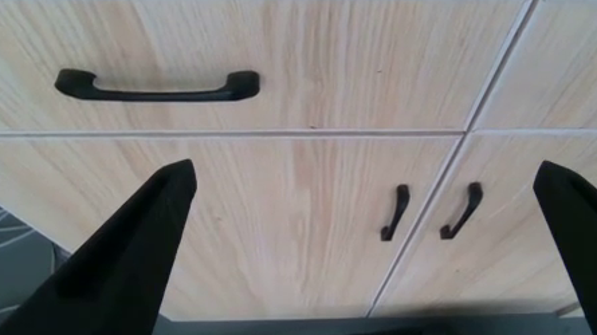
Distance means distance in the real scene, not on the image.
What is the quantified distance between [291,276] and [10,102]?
0.445 m

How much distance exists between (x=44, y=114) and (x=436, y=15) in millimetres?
279

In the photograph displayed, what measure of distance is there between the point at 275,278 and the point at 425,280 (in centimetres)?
24.0

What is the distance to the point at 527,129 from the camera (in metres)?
0.341

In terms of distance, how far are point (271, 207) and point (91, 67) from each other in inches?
8.71

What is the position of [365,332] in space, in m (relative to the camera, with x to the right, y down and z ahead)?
(0.147, 0.361, 0.946)

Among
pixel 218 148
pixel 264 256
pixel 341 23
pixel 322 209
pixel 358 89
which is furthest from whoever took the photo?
pixel 264 256

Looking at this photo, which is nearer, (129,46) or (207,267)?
(129,46)

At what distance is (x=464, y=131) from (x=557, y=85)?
2.92 inches

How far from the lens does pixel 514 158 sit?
1.245 feet

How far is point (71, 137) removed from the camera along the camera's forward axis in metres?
0.362

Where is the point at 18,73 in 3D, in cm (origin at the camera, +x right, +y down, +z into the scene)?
(-17.7, -6.0, 30.2)

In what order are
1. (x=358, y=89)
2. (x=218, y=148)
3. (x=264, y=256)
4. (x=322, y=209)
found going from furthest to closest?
1. (x=264, y=256)
2. (x=322, y=209)
3. (x=218, y=148)
4. (x=358, y=89)

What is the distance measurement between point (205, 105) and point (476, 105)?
0.196 metres

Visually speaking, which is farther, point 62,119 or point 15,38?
point 62,119

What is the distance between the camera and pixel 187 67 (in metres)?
0.294

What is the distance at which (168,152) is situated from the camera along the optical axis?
14.87 inches

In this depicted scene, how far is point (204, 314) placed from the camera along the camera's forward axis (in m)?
0.864

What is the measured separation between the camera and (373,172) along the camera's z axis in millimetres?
401

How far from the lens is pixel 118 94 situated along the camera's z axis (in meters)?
0.294

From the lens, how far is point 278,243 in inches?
21.63

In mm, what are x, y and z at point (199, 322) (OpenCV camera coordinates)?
(-213, 337, 973)

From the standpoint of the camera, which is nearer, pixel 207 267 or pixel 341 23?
pixel 341 23
